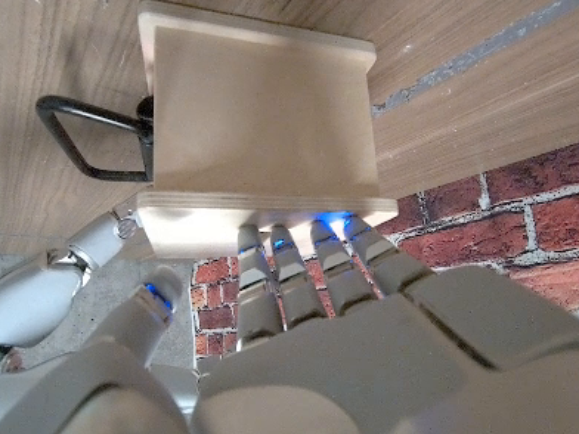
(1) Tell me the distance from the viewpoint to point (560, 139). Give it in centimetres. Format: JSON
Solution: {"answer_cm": 39.6}
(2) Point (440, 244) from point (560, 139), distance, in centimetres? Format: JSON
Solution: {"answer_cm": 19.0}
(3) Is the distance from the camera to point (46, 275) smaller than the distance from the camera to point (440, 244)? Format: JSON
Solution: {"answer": true}
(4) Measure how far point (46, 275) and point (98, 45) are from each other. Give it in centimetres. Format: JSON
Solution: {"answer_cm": 13.3}
